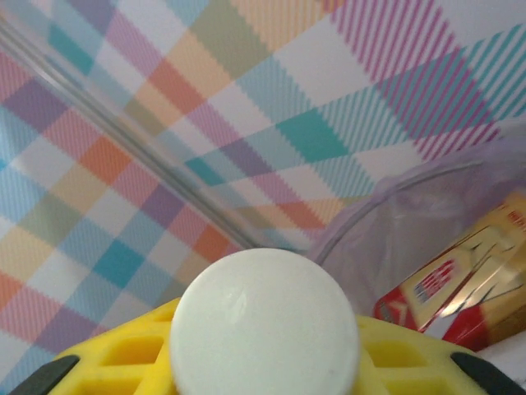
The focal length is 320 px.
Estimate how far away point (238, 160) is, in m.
0.626
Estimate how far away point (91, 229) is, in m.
0.726
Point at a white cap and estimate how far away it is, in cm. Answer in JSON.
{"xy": [264, 324], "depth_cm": 5.9}
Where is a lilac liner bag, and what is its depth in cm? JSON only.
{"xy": [382, 238], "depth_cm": 31.7}
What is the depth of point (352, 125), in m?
0.410
